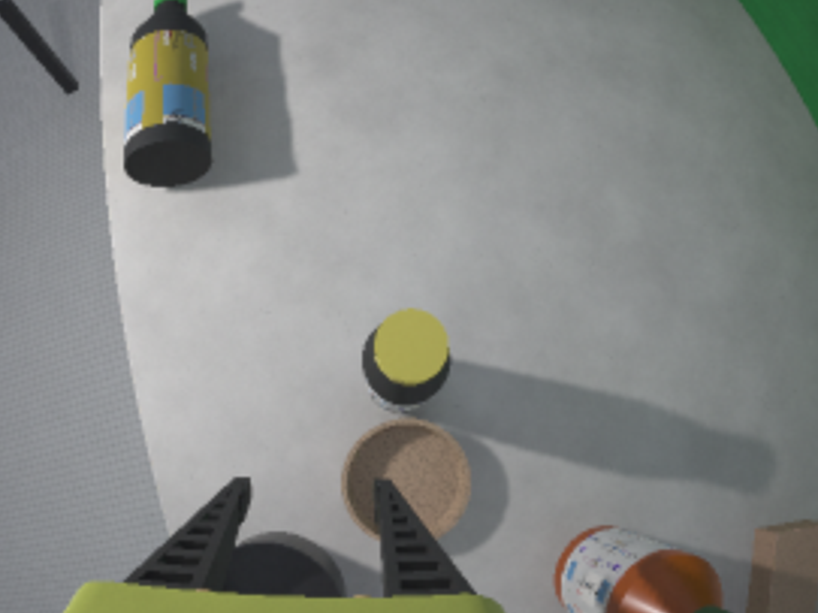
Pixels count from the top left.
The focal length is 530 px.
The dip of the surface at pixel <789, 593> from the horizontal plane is 0 deg.
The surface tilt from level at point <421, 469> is 0 deg.
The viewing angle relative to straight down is 14 deg.
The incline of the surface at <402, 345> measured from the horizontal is 0 deg.
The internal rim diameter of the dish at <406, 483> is 0.07 metres.
